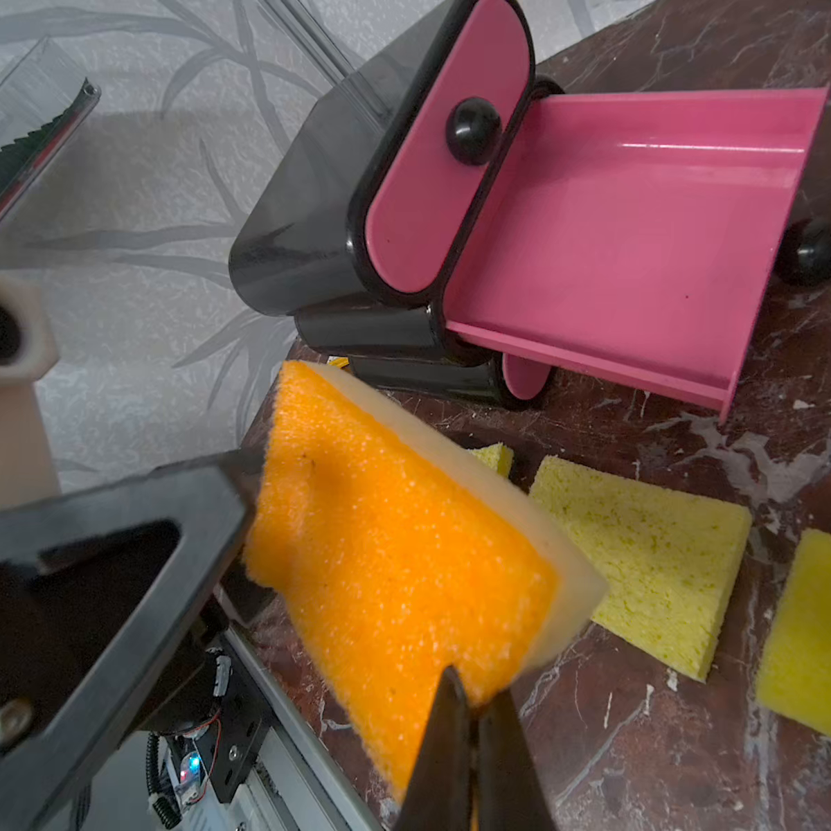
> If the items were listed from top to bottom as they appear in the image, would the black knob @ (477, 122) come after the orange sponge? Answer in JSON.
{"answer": "no"}
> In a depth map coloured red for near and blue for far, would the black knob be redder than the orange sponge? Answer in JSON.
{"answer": "no"}
